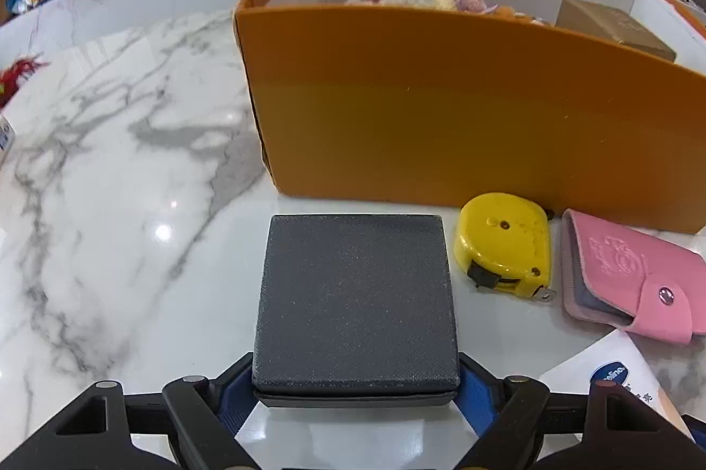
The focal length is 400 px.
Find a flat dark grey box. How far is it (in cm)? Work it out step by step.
Pixel: (357, 304)
Endpoints: (258, 311), (454, 311)
Apparent size = 454 − 258 = 196 px
Physical size ≈ 6.4 cm
Depth = focal length × physical size / apparent size = 400 × 6.4 / 196 = 13.1 cm
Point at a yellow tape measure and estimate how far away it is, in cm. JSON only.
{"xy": [504, 243], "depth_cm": 18.6}
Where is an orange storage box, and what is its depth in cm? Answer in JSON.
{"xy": [491, 122], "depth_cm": 16.6}
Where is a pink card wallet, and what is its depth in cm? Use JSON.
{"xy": [635, 277], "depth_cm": 17.3}
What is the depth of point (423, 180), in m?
0.205
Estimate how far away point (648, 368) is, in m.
0.157
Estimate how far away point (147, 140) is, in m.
0.268
